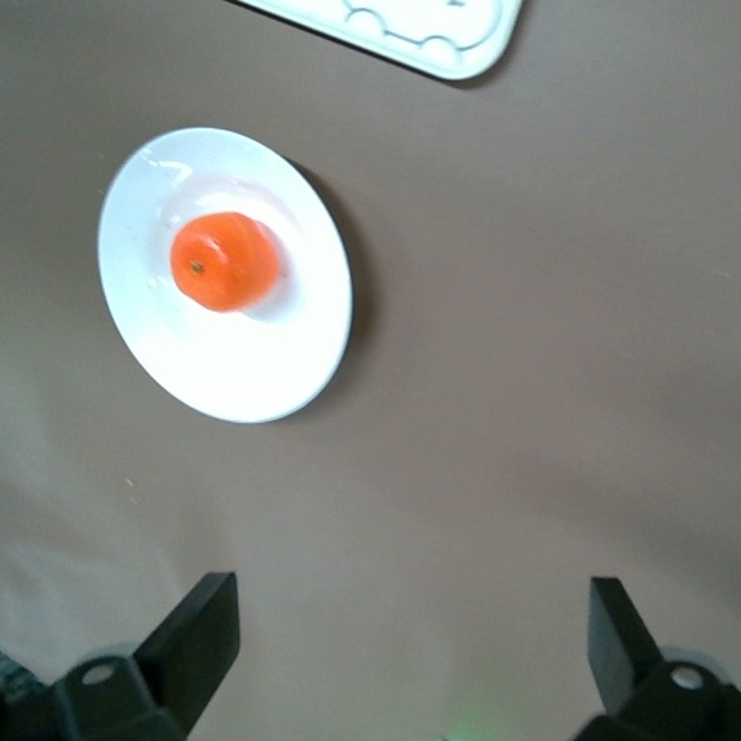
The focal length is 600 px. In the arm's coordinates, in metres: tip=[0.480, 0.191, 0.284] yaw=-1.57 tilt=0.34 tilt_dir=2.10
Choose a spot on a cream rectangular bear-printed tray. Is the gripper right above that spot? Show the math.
Cream rectangular bear-printed tray: at (451, 39)
Spot straight below the gripper: (556, 345)
Error right in the image ~ -0.073 m
Error up in the image ~ 0.203 m
Image right, in the arm's axes = (cos(yaw), sin(yaw)) = (cos(-1.57), sin(-1.57)) = (0.001, -1.000)
Image up, in the arm's axes = (-sin(yaw), cos(yaw)) = (1.000, 0.001)
Move = error right * image right + error up * image up = -0.073 * (0.001, -1.000) + 0.203 * (1.000, 0.001) = (0.203, 0.073) m
Goal = tip + move = (0.480, 0.191) + (0.203, 0.073) = (0.683, 0.264) m
Length of the move = sqrt(0.203**2 + 0.073**2) = 0.216 m
Lined up (within 0.02 m)? 0.216 >= 0.02, so no
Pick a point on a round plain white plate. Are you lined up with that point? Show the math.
Round plain white plate: at (257, 363)
Spot straight below the gripper: (556, 345)
Error right in the image ~ -0.246 m
Error up in the image ~ -0.028 m
Image right, in the arm's axes = (cos(yaw), sin(yaw)) = (cos(-1.57), sin(-1.57)) = (0.001, -1.000)
Image up, in the arm's axes = (-sin(yaw), cos(yaw)) = (1.000, 0.001)
Move = error right * image right + error up * image up = -0.246 * (0.001, -1.000) + (-0.028) * (1.000, 0.001) = (-0.028, 0.246) m
Goal = tip + move = (0.480, 0.191) + (-0.028, 0.246) = (0.452, 0.437) m
Length of the move = sqrt((-0.028)**2 + 0.246**2) = 0.248 m
Lined up (within 0.02 m)? 0.248 >= 0.02, so no
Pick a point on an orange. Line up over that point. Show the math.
Orange: at (226, 255)
Spot straight below the gripper: (556, 345)
Error right in the image ~ -0.227 m
Error up in the image ~ 0.066 m
Image right, in the arm's axes = (cos(yaw), sin(yaw)) = (cos(-1.57), sin(-1.57)) = (0.001, -1.000)
Image up, in the arm's axes = (-sin(yaw), cos(yaw)) = (1.000, 0.001)
Move = error right * image right + error up * image up = -0.227 * (0.001, -1.000) + 0.066 * (1.000, 0.001) = (0.066, 0.227) m
Goal = tip + move = (0.480, 0.191) + (0.066, 0.227) = (0.546, 0.418) m
Length of the move = sqrt(0.066**2 + 0.227**2) = 0.236 m
Lined up already (within 0.02 m)? 0.236 >= 0.02, so no
